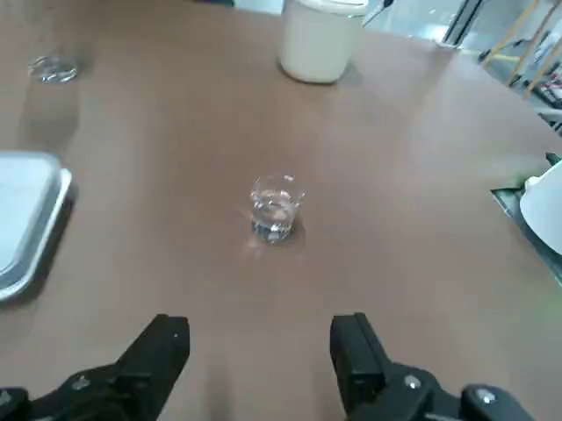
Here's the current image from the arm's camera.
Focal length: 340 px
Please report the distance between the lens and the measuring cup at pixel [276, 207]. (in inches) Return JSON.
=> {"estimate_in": 14.3}
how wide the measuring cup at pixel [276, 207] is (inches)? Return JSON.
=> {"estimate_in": 2.2}
